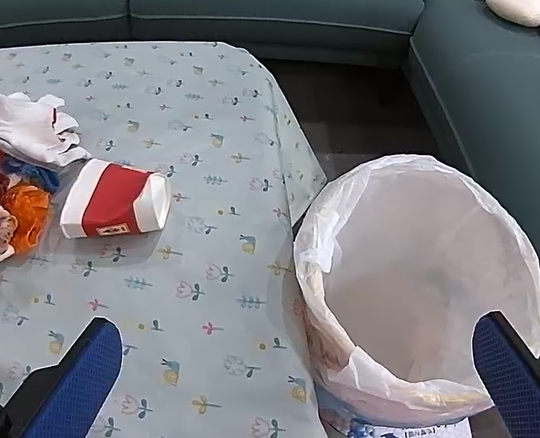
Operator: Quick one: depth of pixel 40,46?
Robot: 56.1cm
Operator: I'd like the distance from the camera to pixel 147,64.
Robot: 55.3cm
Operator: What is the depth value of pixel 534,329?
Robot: 34.9cm
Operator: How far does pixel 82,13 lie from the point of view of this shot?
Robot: 86.5cm
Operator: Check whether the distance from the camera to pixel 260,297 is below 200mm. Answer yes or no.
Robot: No
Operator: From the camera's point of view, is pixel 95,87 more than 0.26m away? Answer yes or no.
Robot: Yes
